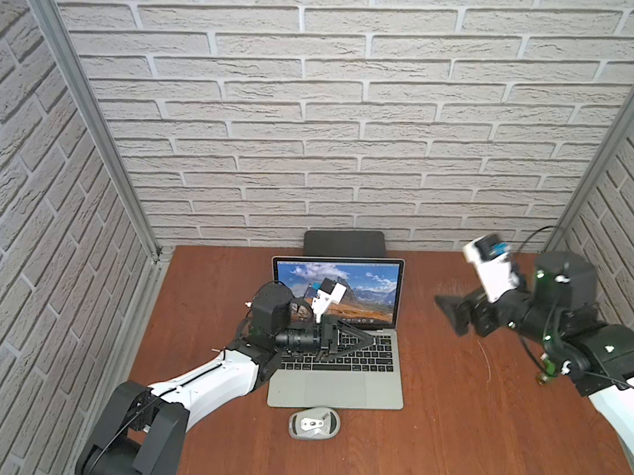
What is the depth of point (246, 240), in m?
1.246
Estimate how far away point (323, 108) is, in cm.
93.2
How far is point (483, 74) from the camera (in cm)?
87.6
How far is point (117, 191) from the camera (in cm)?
106.2
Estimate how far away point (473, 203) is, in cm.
113.8
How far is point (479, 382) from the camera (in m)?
0.971
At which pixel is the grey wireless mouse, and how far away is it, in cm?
(319, 422), 86.3 cm
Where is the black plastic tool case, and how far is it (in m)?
(317, 244), 1.186 m
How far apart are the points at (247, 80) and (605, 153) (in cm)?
84.4
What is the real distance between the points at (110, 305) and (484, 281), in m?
0.894
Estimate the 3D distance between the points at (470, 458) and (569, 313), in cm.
49.1
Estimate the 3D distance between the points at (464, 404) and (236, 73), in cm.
87.8
